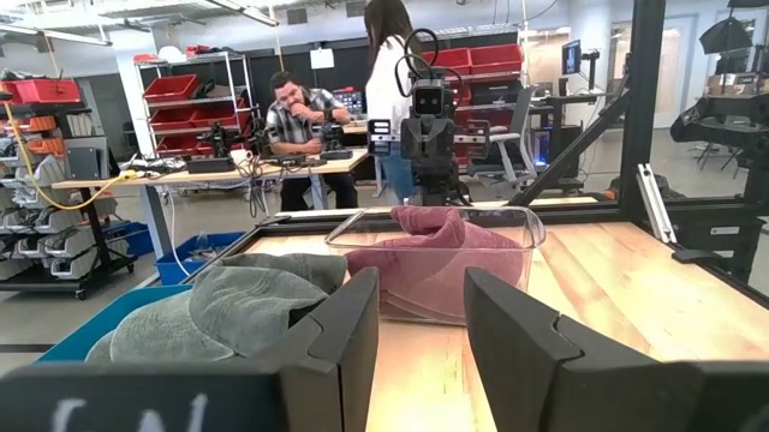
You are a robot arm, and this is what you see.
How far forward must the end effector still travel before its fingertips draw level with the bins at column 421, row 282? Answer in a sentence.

Moving straight along its axis, the tool tip reaches the level of the bins at column 421, row 282 after 30 centimeters.

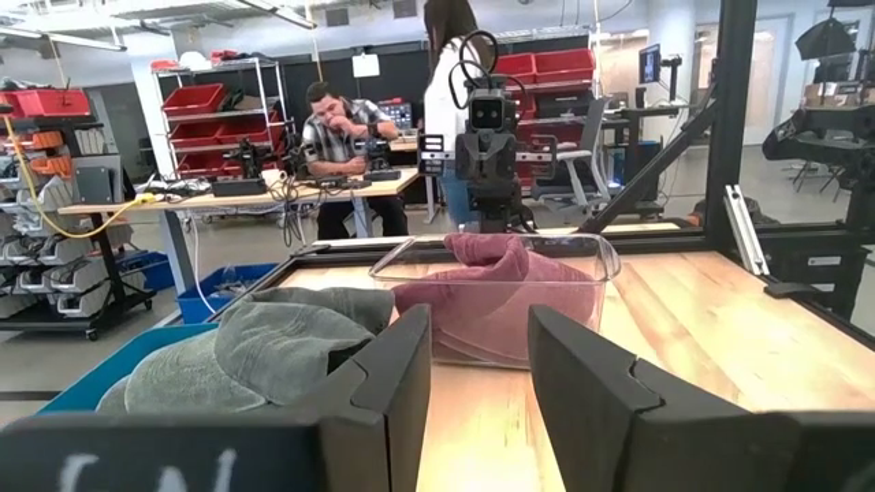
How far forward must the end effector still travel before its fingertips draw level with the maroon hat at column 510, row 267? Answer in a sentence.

Moving straight along its axis, the tool tip reaches the level of the maroon hat at column 510, row 267 after 32 centimeters.

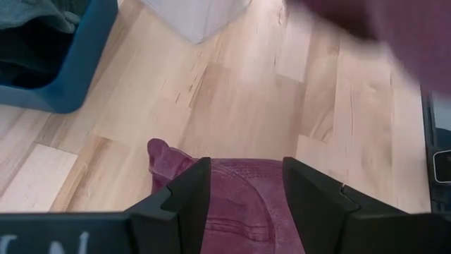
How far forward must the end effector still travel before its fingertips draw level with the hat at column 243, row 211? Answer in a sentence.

Moving straight along its axis, the tool tip reaches the level of the hat at column 243, row 211 after 9 centimeters.

